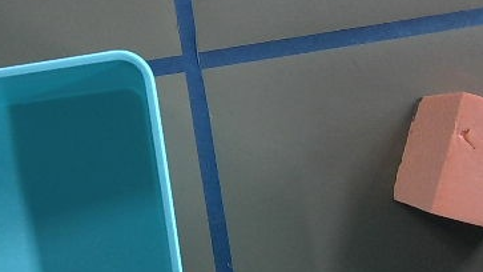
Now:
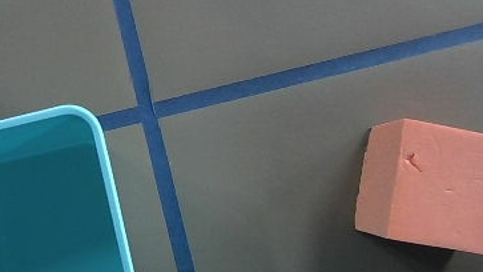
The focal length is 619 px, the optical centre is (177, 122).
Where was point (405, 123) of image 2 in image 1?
[462, 97]
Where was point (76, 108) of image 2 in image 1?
[129, 54]
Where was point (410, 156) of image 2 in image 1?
[464, 132]
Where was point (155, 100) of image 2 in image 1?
[200, 50]
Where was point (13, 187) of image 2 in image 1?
[51, 126]
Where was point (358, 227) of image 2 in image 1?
[397, 197]
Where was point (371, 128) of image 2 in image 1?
[422, 98]
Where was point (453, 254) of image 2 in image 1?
out of view
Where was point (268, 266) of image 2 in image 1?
[300, 227]
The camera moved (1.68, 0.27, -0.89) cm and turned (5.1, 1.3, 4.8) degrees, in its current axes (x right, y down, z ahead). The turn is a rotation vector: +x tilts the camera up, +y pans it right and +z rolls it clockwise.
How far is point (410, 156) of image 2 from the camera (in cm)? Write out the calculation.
In image 1: (464, 132)
Lens distortion: small
Without the rotation = (464, 132) rotated by (-5.1, -1.3, -4.8) degrees = (450, 164)
Parallax in x = 450 - 410 = 40 px
Pixels from centre = 450 - 177 = 273 px
Depth = (focal length × move right - pixels from centre × move ahead) / parallax = (619 × 1.68 - 273 × (-0.89)) / 40 = (1039.92 - (-242.97)) / 40 = 1282.89 / 40 = 32.1 cm
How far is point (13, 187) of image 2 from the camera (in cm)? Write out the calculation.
In image 1: (51, 126)
Lens distortion: small
Without the rotation = (51, 126) rotated by (-5.1, -1.3, -4.8) degrees = (39, 193)
Parallax in x = 39 - 13 = 26 px
Pixels from centre = 39 - 177 = -138 px
Depth = (focal length × move right - pixels from centre × move ahead) / parallax = (619 × 1.68 - (-138) × (-0.89)) / 26 = (1039.92 - 122.82) / 26 = 917.1 / 26 = 35.3 cm
